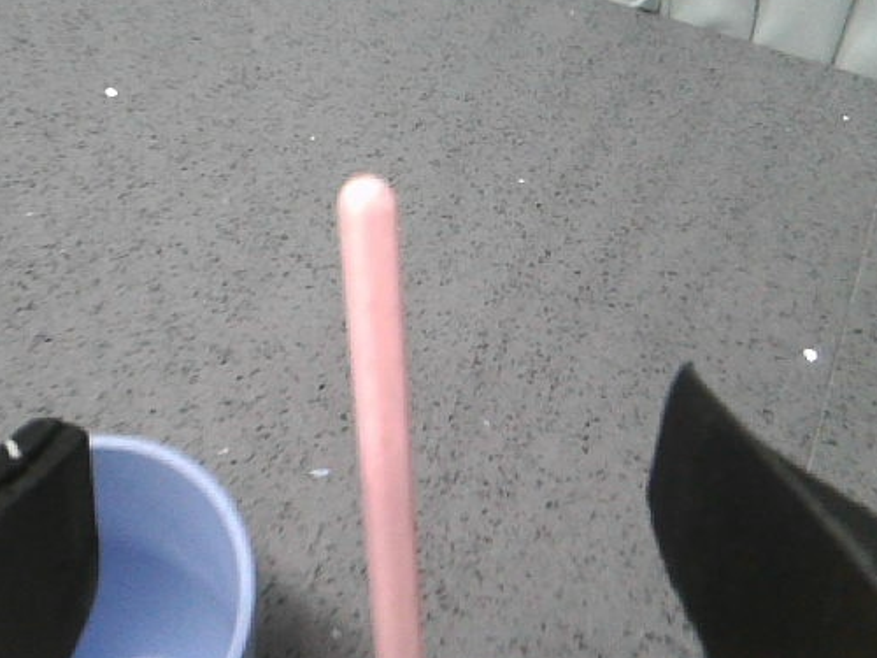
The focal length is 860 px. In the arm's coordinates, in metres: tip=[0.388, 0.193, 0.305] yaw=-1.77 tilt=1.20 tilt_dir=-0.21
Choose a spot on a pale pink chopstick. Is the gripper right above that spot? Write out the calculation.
Pale pink chopstick: pixel (365, 204)
Where the gripper would land: (368, 605)
Offset right in the picture: about -0.001 m
Offset up in the picture: about 0.028 m
Picture right, in the arm's axes = (cos(yaw), sin(yaw)) = (cos(-1.77), sin(-1.77)) = (-0.198, -0.980)
Picture up, in the arm's axes = (-sin(yaw), cos(yaw)) = (0.980, -0.198)
Move = offset right * picture right + offset up * picture up = -0.001 * (-0.198, -0.980) + 0.028 * (0.980, -0.198) = (0.028, -0.005) m
New position = tip + move = (0.388, 0.193) + (0.028, -0.005) = (0.416, 0.188) m
Length of the move = sqrt(0.028^2 + (-0.005)^2) = 0.028 m
Lined up (within 0.02 m)? 0.028 >= 0.02, so no
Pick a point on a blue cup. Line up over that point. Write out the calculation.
Blue cup: pixel (174, 599)
Where the gripper would land: (368, 605)
Offset right in the picture: about -0.052 m
Offset up in the picture: about 0.049 m
Picture right, in the arm's axes = (cos(yaw), sin(yaw)) = (cos(-1.77), sin(-1.77)) = (-0.198, -0.980)
Picture up, in the arm's axes = (-sin(yaw), cos(yaw)) = (0.980, -0.198)
Move = offset right * picture right + offset up * picture up = -0.052 * (-0.198, -0.980) + 0.049 * (0.980, -0.198) = (0.058, 0.041) m
New position = tip + move = (0.388, 0.193) + (0.058, 0.041) = (0.446, 0.234) m
Length of the move = sqrt(0.058^2 + 0.041^2) = 0.071 m
Lined up before the move (within 0.02 m)? 0.071 >= 0.02, so no
